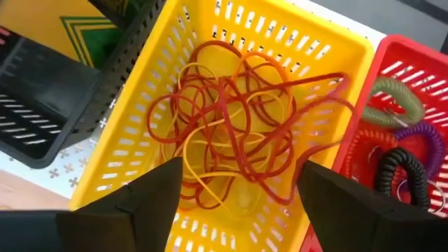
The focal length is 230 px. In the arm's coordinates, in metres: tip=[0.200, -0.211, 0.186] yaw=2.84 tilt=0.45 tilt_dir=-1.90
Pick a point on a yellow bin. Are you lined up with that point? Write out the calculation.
Yellow bin: pixel (175, 133)
Where the gripper would land: (237, 160)
Gap right in the image ~ -0.043 m
Gap up in the image ~ 0.019 m
Image right, in the arm's axes = (cos(yaw), sin(yaw)) = (cos(2.84), sin(2.84)) = (-0.955, 0.297)
Image up, in the arm's axes = (-sin(yaw), cos(yaw)) = (-0.297, -0.955)
Move = gap right * image right + gap up * image up = -0.043 * (-0.955, 0.297) + 0.019 * (-0.297, -0.955) = (0.035, -0.031) m
Goal = tip + move = (0.200, -0.211) + (0.035, -0.031) = (0.235, -0.242) m
Length of the move = sqrt(0.035**2 + (-0.031)**2) = 0.047 m
Lined up (within 0.02 m)? 0.047 >= 0.02, so no
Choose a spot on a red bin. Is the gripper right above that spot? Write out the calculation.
Red bin: pixel (420, 83)
Where the gripper would land: (237, 160)
Gap right in the image ~ 0.115 m
Gap up in the image ~ 0.050 m
Image right, in the arm's axes = (cos(yaw), sin(yaw)) = (cos(2.84), sin(2.84)) = (-0.955, 0.297)
Image up, in the arm's axes = (-sin(yaw), cos(yaw)) = (-0.297, -0.955)
Move = gap right * image right + gap up * image up = 0.115 * (-0.955, 0.297) + 0.050 * (-0.297, -0.955) = (-0.125, -0.014) m
Goal = tip + move = (0.200, -0.211) + (-0.125, -0.014) = (0.075, -0.225) m
Length of the move = sqrt((-0.125)**2 + (-0.014)**2) = 0.126 m
Lined up (within 0.02 m)? 0.126 >= 0.02, so no
